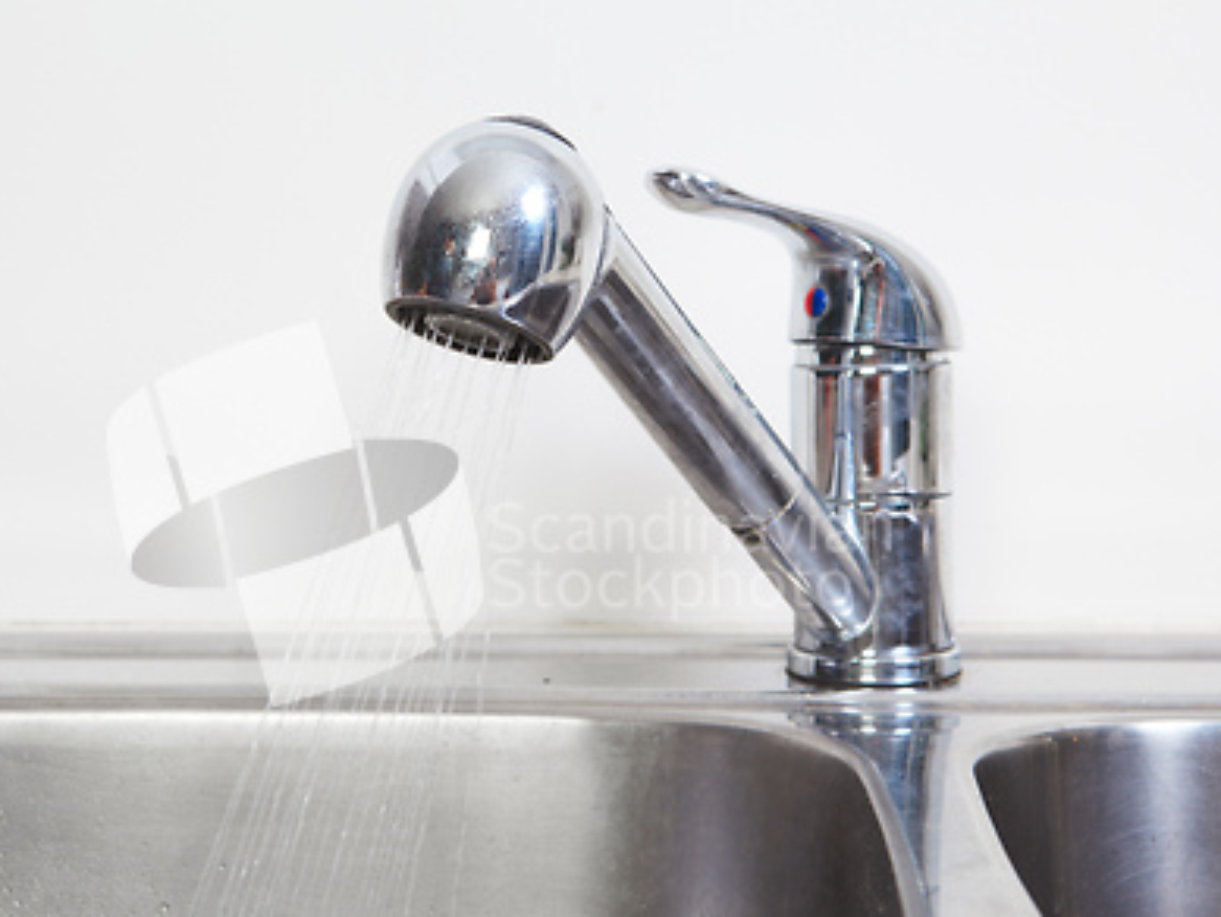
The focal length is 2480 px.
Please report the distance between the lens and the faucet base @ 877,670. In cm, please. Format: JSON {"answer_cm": 78.6}
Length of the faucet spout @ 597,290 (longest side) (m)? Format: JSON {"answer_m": 0.195}
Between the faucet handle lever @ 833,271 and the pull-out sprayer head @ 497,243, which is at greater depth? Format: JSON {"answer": "faucet handle lever"}
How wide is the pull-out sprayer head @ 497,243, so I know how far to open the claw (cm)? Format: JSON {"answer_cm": 5.8}
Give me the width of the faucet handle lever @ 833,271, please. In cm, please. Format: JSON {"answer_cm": 4.0}
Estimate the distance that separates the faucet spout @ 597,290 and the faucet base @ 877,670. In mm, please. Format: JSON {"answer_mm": 193}
